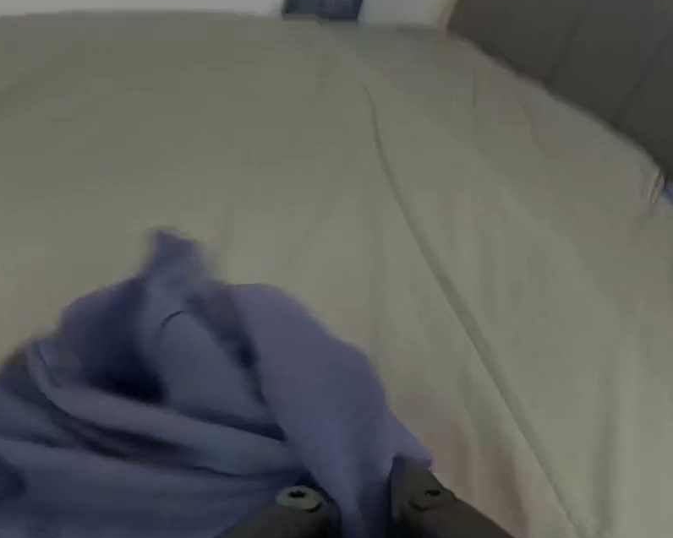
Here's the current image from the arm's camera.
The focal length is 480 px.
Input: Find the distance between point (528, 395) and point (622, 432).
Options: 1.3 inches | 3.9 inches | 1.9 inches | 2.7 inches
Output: 2.7 inches
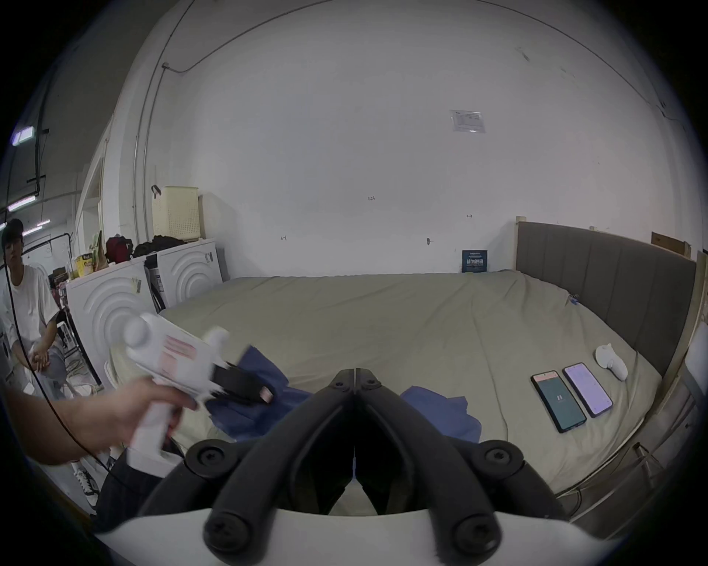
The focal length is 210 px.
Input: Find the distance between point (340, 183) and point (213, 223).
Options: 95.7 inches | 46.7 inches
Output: 46.7 inches
